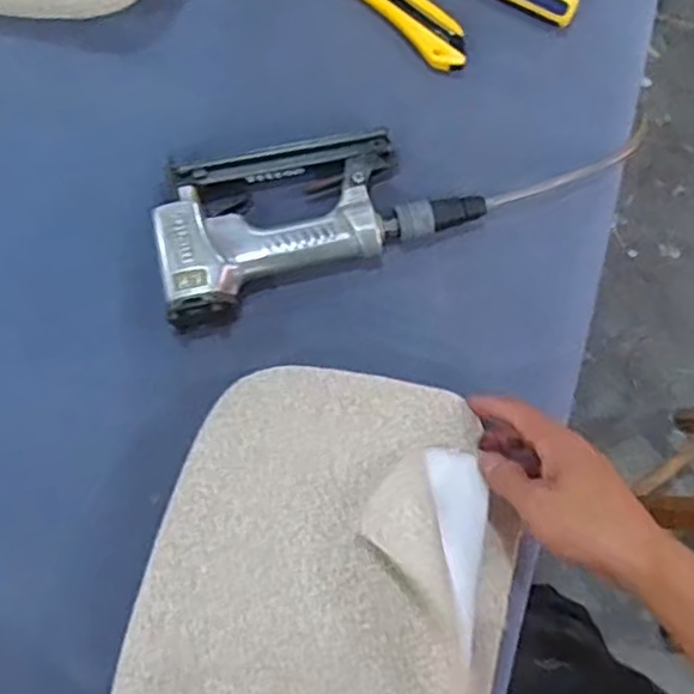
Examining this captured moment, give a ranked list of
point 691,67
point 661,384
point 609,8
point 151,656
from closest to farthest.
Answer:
1. point 151,656
2. point 609,8
3. point 661,384
4. point 691,67

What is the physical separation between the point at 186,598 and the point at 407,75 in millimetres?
450

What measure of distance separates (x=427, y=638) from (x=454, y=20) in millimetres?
486

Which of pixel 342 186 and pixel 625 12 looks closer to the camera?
pixel 342 186

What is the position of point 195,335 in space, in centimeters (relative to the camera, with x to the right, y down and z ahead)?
(-11.9, -0.9, 58.5)

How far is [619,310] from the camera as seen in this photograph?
1.368 m

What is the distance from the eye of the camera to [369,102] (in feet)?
2.097

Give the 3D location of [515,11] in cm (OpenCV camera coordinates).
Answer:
(14.3, -28.6, 63.4)

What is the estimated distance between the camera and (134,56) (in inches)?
25.05

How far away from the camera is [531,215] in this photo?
0.615 m

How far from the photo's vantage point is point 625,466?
1338 millimetres

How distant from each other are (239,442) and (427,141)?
1.012 ft

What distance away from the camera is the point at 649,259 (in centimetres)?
138.9

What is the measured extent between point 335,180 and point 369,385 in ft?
0.565

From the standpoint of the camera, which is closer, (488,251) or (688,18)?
(488,251)

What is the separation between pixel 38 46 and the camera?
0.625 metres

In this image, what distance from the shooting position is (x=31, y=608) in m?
0.543

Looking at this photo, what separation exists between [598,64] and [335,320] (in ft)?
1.059

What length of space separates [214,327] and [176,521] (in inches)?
6.35

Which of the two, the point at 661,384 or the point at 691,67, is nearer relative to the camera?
the point at 661,384

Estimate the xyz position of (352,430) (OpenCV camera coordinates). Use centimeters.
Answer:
(0.4, 5.8, 51.5)

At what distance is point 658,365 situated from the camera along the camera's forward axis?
52.87 inches

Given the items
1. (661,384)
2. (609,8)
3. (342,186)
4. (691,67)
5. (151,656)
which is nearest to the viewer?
(151,656)
